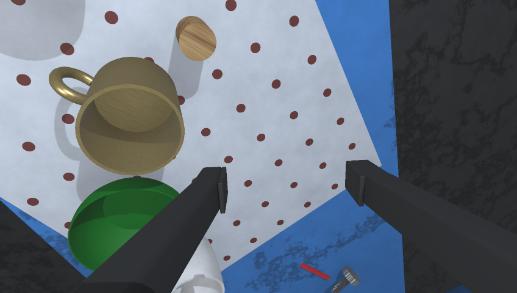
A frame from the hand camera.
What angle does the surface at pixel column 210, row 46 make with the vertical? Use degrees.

90

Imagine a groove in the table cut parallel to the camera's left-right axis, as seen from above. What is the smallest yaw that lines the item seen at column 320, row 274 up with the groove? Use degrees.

45

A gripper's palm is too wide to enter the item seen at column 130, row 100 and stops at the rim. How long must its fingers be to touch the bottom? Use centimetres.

8.6

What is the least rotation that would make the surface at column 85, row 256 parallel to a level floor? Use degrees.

83

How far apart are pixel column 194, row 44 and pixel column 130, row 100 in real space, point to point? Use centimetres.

10.7

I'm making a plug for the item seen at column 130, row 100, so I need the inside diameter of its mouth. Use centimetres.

8.5

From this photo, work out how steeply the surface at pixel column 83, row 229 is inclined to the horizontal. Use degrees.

60

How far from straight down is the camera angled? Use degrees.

35

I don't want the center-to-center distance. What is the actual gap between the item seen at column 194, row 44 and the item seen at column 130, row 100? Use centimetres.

3.3

